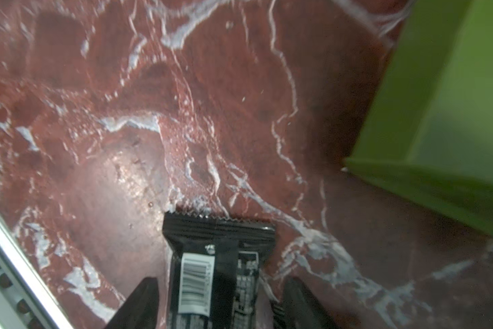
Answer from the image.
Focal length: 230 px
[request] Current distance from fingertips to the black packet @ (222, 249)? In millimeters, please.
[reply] 15
